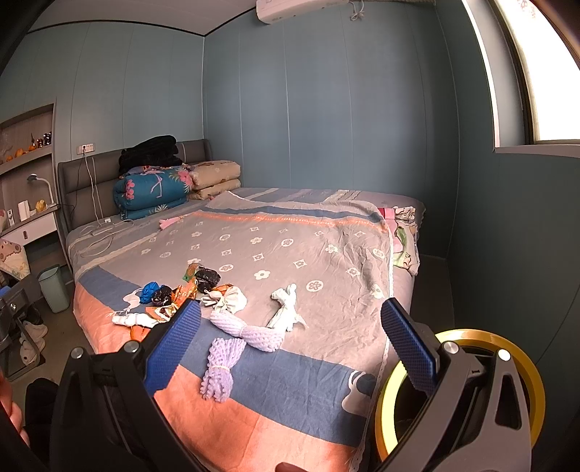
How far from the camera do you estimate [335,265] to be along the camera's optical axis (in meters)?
0.622

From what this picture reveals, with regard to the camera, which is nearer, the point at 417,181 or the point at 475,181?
the point at 475,181

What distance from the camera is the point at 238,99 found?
204.0cm

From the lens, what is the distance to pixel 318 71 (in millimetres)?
1527

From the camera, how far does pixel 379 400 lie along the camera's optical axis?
7.56 inches

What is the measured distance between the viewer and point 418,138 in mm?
1343

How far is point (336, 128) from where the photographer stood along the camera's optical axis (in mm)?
1656

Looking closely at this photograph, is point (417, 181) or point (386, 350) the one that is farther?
point (417, 181)

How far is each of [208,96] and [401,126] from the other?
223.9 cm

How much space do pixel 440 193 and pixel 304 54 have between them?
165.4cm

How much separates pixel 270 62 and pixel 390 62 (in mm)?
1143

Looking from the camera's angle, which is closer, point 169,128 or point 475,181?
point 475,181

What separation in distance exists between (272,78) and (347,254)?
1953 millimetres

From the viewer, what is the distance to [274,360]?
0.330 metres

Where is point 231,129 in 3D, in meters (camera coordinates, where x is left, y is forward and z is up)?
(0.676, 2.221, 1.185)

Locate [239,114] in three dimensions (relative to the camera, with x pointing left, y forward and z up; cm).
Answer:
(56.2, 209.8, 130.2)

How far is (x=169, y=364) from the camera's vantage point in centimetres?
7.4

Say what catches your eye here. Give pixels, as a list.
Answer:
- yellow-rimmed container (518, 363)
